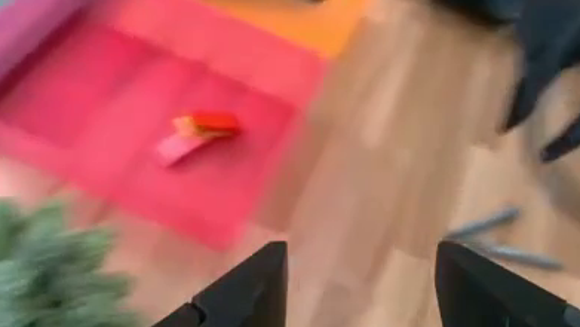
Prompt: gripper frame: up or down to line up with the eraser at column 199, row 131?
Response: It's down.

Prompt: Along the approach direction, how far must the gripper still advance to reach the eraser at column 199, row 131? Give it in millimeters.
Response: 307 millimeters from the fingertips.

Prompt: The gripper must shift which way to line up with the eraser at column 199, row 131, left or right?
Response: The answer is left.

